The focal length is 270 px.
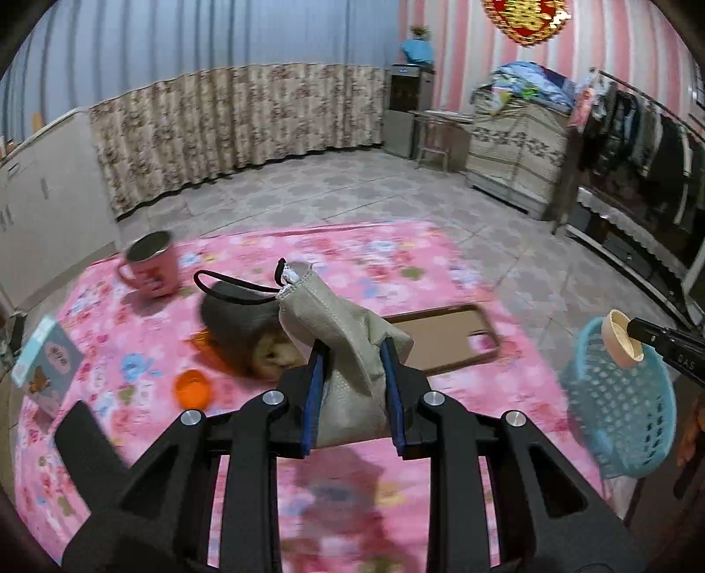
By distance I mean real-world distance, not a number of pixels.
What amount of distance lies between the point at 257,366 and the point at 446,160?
251.8cm

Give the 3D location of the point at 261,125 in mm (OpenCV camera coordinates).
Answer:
(-787, -1336, 1983)

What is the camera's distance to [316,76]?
1.98 metres

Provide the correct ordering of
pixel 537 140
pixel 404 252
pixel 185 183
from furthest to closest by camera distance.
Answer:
pixel 185 183 > pixel 537 140 > pixel 404 252

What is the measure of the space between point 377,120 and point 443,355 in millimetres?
2977

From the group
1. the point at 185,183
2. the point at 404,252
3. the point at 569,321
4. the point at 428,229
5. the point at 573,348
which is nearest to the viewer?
the point at 404,252

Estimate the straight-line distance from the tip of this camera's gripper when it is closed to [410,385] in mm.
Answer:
52

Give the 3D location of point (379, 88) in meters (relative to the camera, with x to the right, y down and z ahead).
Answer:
(0.284, -2.045, 2.372)

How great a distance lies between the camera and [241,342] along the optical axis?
0.692 feet

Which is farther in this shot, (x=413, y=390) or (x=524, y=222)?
(x=524, y=222)

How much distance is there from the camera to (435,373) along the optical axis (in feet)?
0.81

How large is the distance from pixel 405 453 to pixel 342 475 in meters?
0.15

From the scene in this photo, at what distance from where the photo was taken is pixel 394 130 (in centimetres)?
254.4

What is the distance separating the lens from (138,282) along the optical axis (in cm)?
27.4

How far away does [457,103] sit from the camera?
2.16 m

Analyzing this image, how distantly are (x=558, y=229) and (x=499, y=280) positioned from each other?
1128 millimetres

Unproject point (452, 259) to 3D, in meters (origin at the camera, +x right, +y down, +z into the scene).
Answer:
(0.152, -0.032, 0.395)

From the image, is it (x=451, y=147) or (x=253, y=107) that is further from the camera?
(x=451, y=147)

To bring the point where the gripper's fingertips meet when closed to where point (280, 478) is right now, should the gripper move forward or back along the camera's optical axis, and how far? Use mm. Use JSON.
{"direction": "forward", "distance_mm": 35}

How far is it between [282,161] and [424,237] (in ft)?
7.61

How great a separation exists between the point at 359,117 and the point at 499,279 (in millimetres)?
2251

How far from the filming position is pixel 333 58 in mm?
1933

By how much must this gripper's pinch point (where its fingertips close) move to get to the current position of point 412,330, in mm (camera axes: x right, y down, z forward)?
(66, 19, 159)

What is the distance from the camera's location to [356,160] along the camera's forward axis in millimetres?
2411

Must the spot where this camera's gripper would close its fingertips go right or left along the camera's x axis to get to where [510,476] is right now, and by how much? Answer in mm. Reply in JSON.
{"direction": "right", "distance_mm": 38}

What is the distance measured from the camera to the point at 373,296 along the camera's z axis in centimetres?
32.7

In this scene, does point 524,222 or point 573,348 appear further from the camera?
point 524,222
